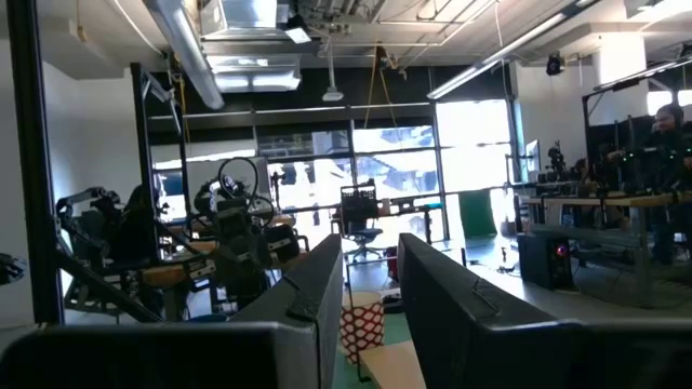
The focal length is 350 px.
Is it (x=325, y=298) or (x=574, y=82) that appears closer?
(x=325, y=298)

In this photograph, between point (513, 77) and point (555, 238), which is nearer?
point (555, 238)

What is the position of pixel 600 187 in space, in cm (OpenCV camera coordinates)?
(208.8, -5.2, 283.5)

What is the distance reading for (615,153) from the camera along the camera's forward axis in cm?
276.7

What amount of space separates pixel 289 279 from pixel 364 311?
1.629ft

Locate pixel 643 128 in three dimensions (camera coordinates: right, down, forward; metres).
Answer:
(2.492, -0.547, 2.892)

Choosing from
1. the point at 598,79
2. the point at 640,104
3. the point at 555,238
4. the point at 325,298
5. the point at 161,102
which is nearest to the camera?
the point at 325,298

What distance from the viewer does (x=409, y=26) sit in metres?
3.78

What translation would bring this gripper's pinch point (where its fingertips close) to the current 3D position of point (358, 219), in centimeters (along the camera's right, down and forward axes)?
(14.2, 25.3, 358.8)

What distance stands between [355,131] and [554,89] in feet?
8.27

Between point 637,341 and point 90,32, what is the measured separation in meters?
4.10

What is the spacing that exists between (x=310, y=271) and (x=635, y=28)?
211.29 inches

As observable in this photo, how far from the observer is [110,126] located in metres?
3.27

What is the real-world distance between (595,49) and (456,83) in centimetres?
162.0

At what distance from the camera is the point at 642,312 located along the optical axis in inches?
91.83

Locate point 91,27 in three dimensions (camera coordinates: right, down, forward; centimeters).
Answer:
(-220.0, -145.1, 303.8)

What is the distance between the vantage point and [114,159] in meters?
3.23

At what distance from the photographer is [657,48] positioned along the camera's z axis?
13.010 feet

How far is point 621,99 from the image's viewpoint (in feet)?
12.51

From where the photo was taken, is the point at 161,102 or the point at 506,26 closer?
the point at 161,102

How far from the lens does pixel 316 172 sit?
4358mm

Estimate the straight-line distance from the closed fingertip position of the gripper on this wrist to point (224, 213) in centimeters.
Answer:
54.8

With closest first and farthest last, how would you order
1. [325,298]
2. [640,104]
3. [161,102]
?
[325,298], [161,102], [640,104]

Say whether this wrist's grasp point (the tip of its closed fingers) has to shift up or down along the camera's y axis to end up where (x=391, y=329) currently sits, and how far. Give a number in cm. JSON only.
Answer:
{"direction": "down", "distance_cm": 24.1}

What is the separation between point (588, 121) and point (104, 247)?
4737mm

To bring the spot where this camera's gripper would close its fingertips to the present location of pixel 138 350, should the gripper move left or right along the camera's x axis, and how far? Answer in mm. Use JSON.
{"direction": "left", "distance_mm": 30}

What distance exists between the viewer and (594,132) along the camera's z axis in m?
3.64
